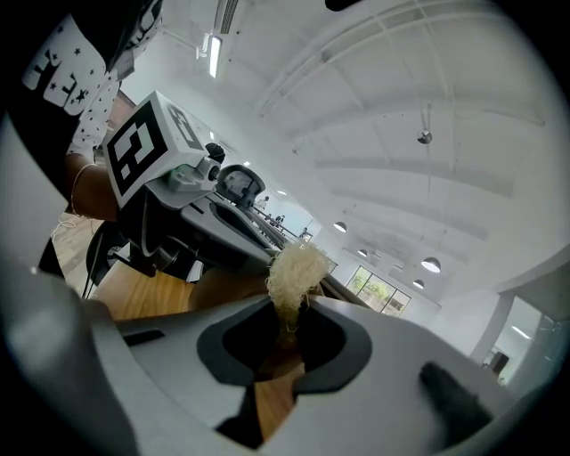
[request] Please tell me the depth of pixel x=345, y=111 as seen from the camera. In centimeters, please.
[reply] Around 216.3 cm.
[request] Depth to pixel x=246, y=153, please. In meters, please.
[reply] Around 3.892 m.
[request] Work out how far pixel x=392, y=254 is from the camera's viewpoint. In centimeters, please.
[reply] Around 526.3 cm.
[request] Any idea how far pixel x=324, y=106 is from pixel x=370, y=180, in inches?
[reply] Around 99.4 in.
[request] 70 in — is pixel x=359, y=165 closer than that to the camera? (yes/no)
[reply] No.
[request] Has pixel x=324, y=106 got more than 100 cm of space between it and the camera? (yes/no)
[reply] Yes.
